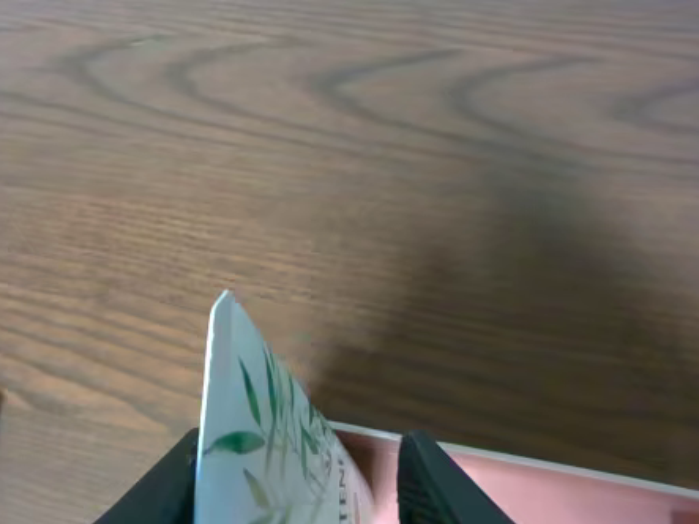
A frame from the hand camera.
What's the depth of the small printed packet in this frame? A rough figure will do.
Answer:
Roughly 4 in.
